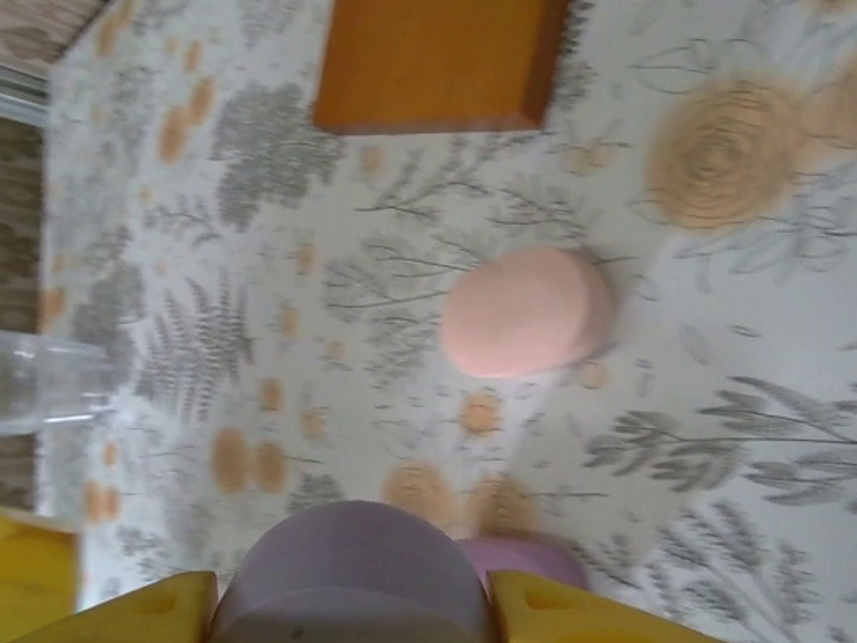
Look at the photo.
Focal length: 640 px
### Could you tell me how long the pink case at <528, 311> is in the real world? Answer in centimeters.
6.1 centimeters.

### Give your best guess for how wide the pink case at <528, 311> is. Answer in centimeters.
4.2 centimeters.

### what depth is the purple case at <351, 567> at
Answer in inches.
3.0 inches.

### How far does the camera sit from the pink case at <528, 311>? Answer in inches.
8.2 inches.

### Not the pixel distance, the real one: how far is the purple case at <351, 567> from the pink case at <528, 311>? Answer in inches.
5.9 inches.

